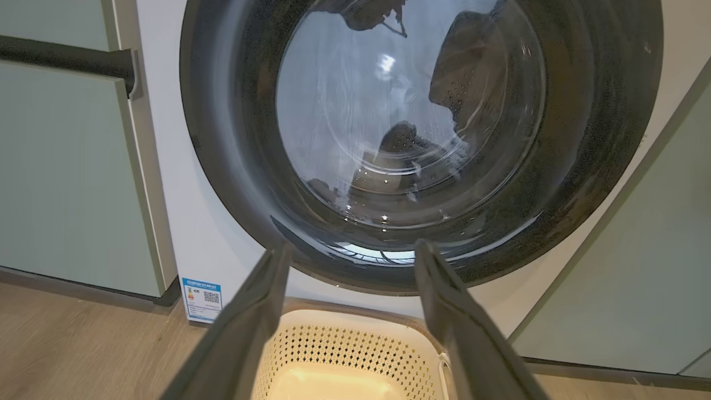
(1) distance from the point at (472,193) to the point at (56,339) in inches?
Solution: 31.0
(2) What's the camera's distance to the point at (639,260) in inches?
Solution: 18.1
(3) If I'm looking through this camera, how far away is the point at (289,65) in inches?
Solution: 13.9
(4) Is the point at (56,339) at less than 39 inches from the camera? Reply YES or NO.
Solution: YES
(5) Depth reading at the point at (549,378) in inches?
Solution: 26.5
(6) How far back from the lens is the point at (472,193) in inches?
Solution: 16.1
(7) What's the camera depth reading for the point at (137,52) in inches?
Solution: 14.2
